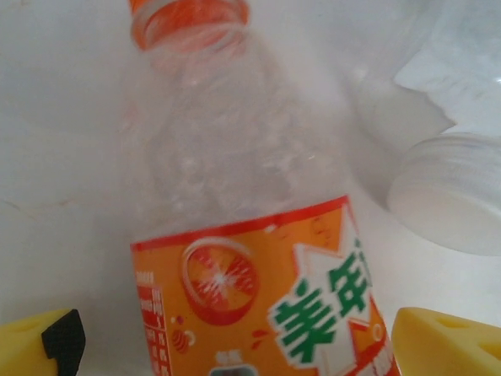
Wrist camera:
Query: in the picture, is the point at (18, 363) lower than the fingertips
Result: yes
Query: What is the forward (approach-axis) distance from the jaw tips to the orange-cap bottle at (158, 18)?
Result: around 2.2 cm
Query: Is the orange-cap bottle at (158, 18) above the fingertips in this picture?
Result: yes
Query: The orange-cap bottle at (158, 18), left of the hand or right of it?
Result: left
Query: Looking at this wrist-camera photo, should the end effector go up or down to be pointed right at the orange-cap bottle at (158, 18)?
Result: up
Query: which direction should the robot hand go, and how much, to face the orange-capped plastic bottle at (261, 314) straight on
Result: right by 0.4 cm / up by 3.0 cm
